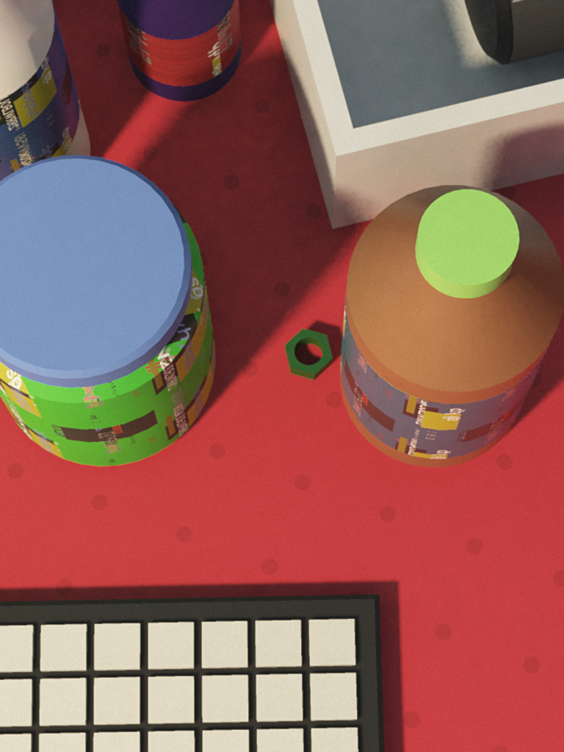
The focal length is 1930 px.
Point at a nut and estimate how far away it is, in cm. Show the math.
Position in the image: (305, 339)
Opposite edges: (302, 329), (314, 379)
Apparent size = √((314 - 302)² + (379 - 329)²) = 51 px
Physical size ≈ 1.9 cm
Depth = focal length · physical size / apparent size = 1930 · 1.9 / 51 = 71.9 cm
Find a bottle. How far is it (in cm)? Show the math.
Position in the image: (446, 323)
Opposite edges: (345, 292), (543, 358)
Apparent size = √((543 - 345)² + (358 - 292)²) = 209 px
Physical size ≈ 6.7 cm
Depth = focal length · physical size / apparent size = 1930 · 6.7 / 209 = 61.9 cm
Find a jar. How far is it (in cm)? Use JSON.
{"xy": [100, 311], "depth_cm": 60.8}
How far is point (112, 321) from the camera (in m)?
0.607
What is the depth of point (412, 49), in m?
0.756
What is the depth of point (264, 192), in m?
0.745
